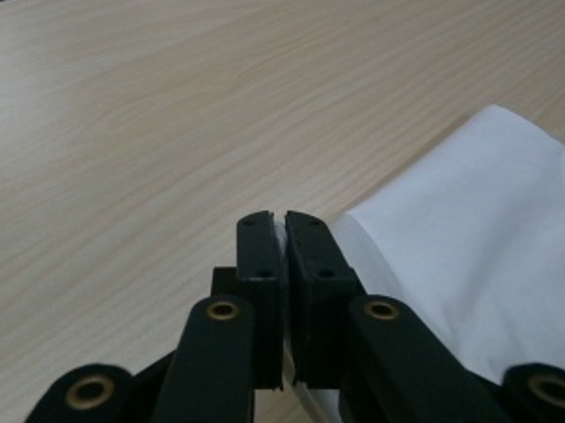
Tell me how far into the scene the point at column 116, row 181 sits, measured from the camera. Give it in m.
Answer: 0.244 metres.
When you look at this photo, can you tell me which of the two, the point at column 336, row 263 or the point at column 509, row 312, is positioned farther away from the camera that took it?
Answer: The point at column 509, row 312.
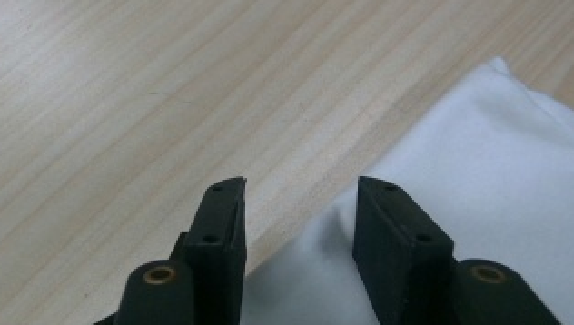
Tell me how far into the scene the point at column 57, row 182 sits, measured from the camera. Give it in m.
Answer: 0.144 metres.
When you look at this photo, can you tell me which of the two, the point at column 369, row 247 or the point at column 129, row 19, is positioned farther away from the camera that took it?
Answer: The point at column 129, row 19.
